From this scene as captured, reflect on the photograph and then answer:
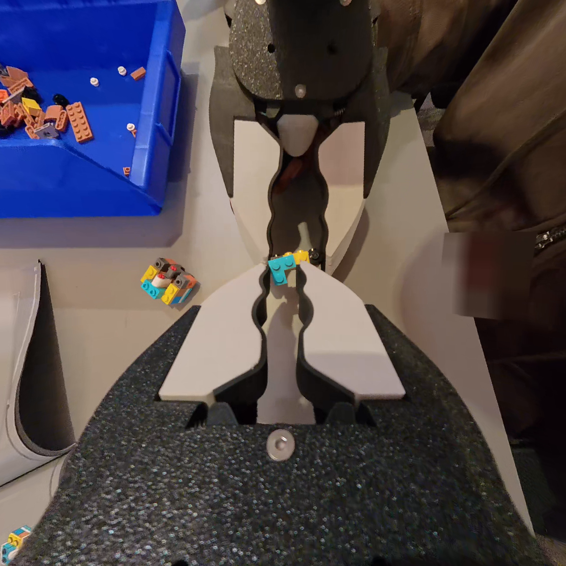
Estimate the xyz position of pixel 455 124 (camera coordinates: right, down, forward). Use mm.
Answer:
(173, -159, 238)

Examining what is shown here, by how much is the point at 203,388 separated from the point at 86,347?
20.5cm

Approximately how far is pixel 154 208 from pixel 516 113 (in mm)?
300

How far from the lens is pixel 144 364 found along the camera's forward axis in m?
0.071

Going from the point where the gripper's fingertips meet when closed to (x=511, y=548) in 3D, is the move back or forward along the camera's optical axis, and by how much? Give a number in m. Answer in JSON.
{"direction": "back", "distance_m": 0.105}

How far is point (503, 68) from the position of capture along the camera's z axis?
19.1cm

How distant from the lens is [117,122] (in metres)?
0.252

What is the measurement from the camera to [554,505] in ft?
0.781

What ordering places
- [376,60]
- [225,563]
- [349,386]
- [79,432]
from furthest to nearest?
[79,432] → [376,60] → [349,386] → [225,563]

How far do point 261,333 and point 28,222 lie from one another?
29.7 cm

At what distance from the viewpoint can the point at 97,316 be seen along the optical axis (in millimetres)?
210

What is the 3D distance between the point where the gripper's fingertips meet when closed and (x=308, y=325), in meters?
0.064

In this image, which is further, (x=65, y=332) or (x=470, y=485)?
(x=65, y=332)

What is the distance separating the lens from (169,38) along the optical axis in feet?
0.690

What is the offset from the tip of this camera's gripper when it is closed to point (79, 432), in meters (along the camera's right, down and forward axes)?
(-0.162, 0.129, 0.046)

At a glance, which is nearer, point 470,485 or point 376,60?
point 470,485

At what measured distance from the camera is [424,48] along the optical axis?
19.4 centimetres

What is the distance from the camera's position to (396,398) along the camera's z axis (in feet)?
0.206

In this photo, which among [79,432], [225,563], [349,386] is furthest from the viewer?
[79,432]

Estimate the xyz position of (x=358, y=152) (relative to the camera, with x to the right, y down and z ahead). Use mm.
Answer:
(43, -75, 136)

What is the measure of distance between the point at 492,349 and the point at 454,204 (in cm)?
14.9

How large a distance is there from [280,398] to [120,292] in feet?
0.553

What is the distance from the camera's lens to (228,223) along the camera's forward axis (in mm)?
224

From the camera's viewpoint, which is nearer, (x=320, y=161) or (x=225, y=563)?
(x=225, y=563)

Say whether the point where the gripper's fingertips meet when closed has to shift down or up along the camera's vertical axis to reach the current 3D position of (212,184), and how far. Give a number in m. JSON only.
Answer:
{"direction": "up", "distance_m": 0.087}

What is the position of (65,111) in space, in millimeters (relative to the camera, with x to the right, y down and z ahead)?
(-230, -182, 252)
